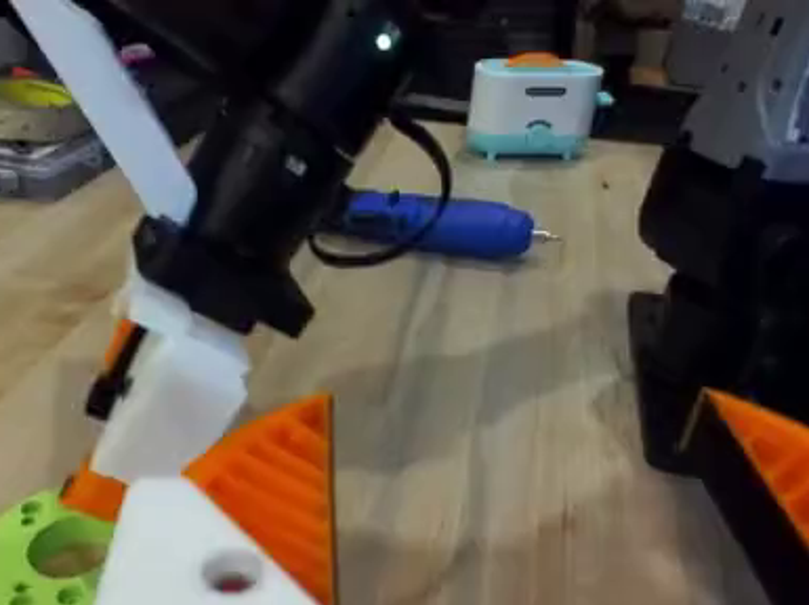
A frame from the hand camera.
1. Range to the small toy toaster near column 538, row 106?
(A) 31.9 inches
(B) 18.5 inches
(A) 31.9 inches
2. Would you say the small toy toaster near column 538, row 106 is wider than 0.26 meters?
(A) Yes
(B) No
(B) No
